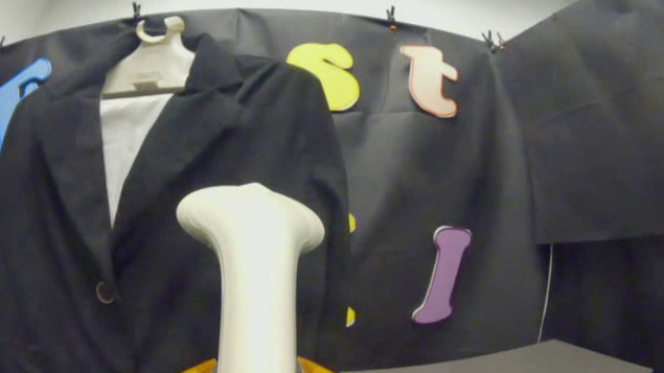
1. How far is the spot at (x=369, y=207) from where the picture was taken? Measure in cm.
Approximately 85.0 centimeters
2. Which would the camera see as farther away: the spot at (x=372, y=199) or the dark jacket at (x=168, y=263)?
The spot at (x=372, y=199)
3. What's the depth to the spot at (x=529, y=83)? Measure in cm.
Approximately 93.8 centimeters
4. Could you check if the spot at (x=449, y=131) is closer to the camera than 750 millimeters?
No
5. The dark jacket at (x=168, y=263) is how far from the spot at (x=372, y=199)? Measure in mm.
Approximately 633 millimeters
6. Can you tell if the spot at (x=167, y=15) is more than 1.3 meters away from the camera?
No
